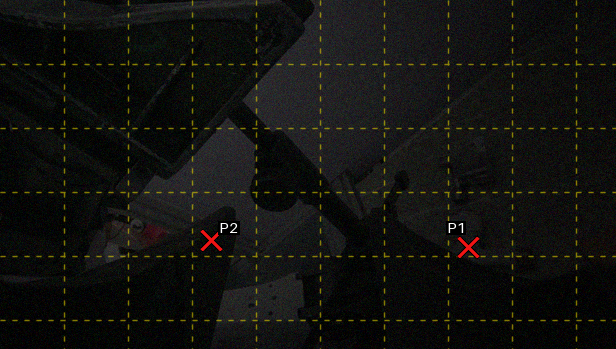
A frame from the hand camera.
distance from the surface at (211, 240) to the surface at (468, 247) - 381 mm
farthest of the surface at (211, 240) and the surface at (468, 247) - The surface at (468, 247)
